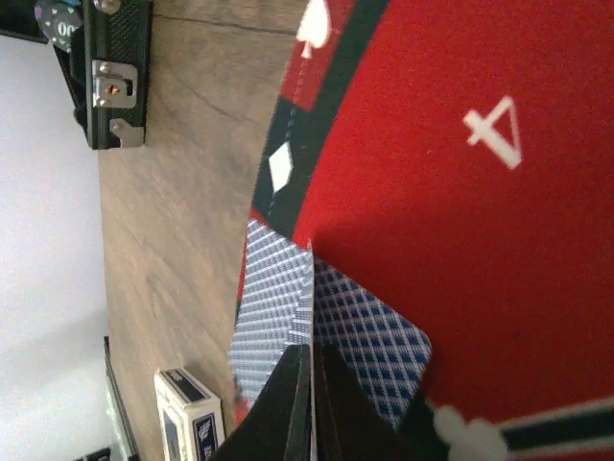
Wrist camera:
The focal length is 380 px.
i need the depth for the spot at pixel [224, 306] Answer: 177 mm
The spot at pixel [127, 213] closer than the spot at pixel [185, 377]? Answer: No
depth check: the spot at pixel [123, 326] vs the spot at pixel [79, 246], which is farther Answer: The spot at pixel [79, 246]
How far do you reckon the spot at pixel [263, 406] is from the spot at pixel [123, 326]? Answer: 425 mm
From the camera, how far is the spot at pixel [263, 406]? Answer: 62 mm
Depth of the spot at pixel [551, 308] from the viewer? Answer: 60 mm
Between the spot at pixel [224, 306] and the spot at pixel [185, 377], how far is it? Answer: 79 mm
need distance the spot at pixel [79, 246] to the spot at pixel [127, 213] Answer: 251 mm
